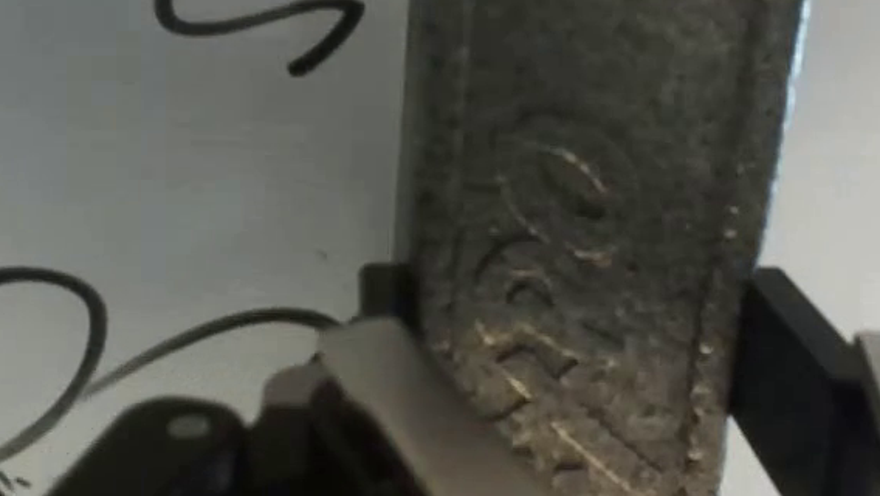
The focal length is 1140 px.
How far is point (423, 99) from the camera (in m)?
0.158
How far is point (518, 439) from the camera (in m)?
0.168
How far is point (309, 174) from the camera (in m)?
0.217
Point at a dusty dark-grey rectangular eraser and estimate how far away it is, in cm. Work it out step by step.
Position in the image: (601, 37)
Endpoints: (399, 221), (754, 254)
Size in pixels = √((754 - 399)² + (254 - 221)²) = 357 px
True size ≈ 5.1 cm
Distance = focal length · true size / size in pixels = 1140 · 5.1 / 357 = 16.3 cm
